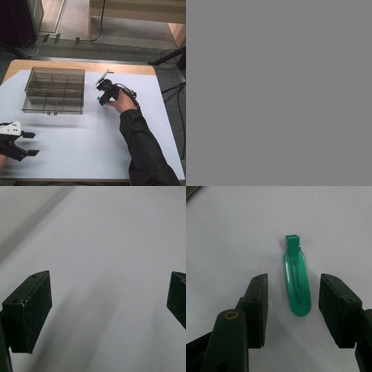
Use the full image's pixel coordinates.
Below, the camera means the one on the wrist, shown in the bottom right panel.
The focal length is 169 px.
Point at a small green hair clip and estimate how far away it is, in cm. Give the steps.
Pixel: (295, 279)
Edges: (285, 277), (307, 274)
Span in the image = √((307 − 285)² + (277 − 274)²) = 22 px
True span ≈ 1.5 cm
Distance from the camera = focal length × true span / span in the image = 169 × 1.5 / 22 = 11.5 cm
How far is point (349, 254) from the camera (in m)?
0.12
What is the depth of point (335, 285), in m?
0.08
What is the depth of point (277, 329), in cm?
11.8
